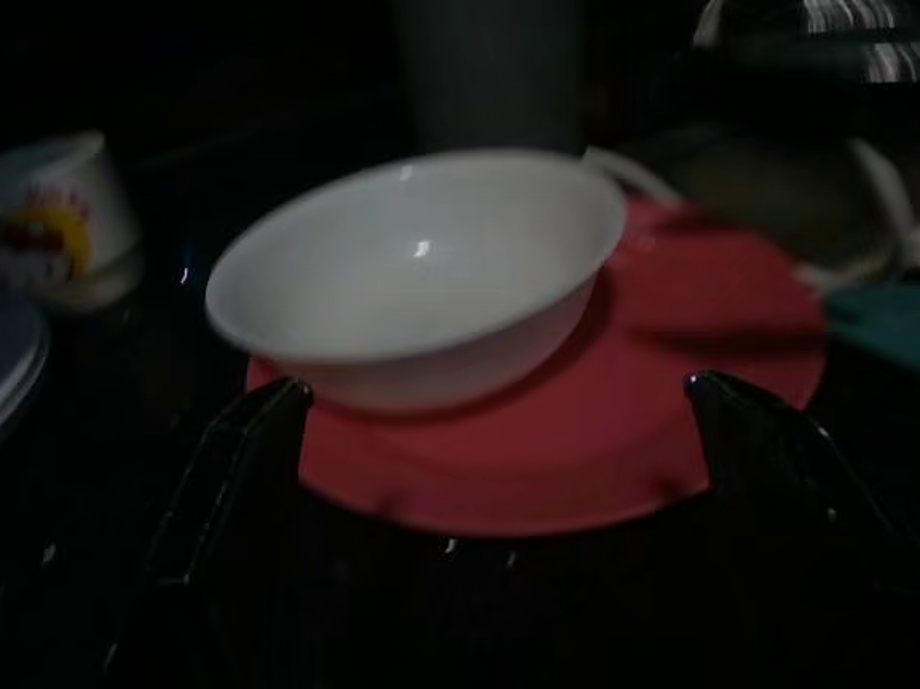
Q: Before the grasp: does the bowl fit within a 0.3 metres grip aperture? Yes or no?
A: yes
